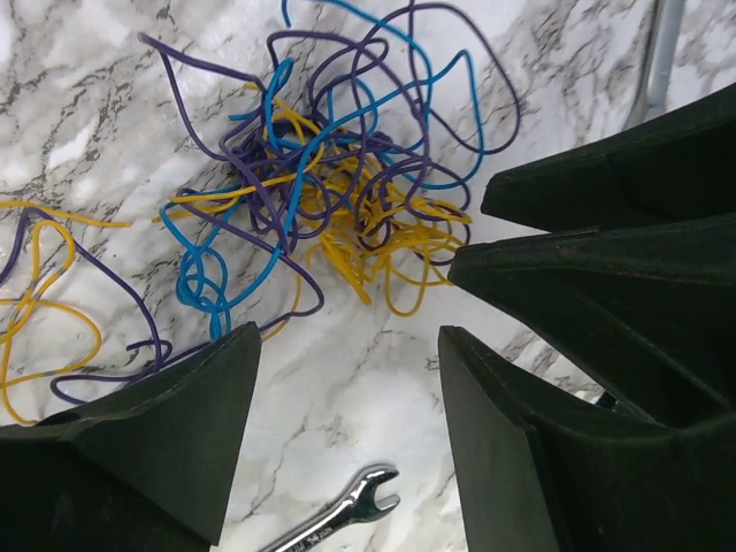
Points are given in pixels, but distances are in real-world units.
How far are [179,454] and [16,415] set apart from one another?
11.2 centimetres

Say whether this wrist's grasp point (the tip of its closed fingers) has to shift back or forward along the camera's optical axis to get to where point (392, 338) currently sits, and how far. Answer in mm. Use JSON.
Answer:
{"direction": "forward", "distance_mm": 69}

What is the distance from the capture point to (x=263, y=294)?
0.611 feet

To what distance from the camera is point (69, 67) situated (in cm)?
14.5

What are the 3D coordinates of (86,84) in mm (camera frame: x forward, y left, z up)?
(148, 94, 65)

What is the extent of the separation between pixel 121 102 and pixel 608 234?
0.519ft

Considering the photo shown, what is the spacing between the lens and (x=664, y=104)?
0.849 ft

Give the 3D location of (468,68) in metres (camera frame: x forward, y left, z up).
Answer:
(0.208, -0.045, 0.099)

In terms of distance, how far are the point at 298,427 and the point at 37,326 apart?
0.109 metres

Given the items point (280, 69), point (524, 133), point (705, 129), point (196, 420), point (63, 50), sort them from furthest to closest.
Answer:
point (524, 133), point (280, 69), point (63, 50), point (705, 129), point (196, 420)

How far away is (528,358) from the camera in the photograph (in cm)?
26.0

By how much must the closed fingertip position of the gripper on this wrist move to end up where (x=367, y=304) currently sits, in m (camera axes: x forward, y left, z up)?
(0.057, -0.005, 0.008)

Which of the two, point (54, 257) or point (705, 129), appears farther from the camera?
point (54, 257)

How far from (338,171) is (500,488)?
0.132 m

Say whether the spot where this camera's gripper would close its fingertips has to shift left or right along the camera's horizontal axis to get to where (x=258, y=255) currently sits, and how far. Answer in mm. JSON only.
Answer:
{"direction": "left", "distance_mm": 39}

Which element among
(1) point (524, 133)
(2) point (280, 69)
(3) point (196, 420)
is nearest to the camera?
(3) point (196, 420)

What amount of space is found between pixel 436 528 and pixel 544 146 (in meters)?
0.219

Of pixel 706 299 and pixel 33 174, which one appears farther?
pixel 33 174

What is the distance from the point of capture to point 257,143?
0.168 meters

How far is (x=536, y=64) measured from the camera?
225 millimetres

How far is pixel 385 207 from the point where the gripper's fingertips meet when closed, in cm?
6.1

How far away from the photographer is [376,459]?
0.744 feet

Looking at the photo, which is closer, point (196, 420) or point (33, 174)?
point (196, 420)

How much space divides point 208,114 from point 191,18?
3.2cm

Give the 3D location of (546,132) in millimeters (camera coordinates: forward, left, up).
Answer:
(235, -92, 78)

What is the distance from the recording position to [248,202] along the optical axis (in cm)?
17.3

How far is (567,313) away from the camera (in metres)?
0.129
